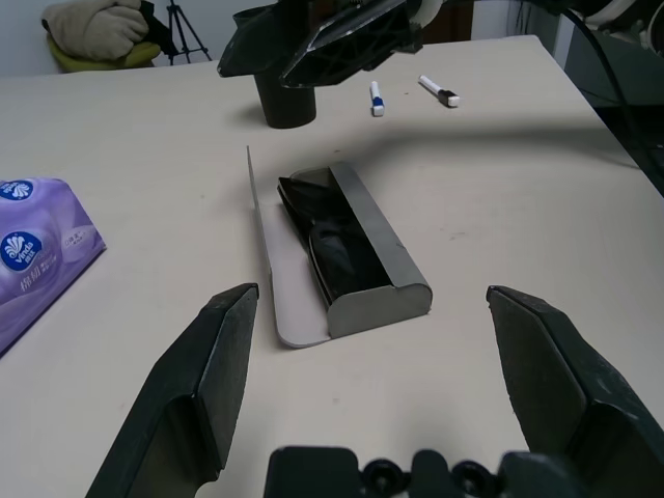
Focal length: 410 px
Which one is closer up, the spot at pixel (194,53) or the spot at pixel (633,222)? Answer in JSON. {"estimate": "spot at pixel (633,222)"}
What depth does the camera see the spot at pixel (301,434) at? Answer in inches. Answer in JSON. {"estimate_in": 6.9}
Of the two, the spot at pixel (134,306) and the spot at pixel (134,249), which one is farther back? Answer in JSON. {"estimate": "spot at pixel (134,249)"}
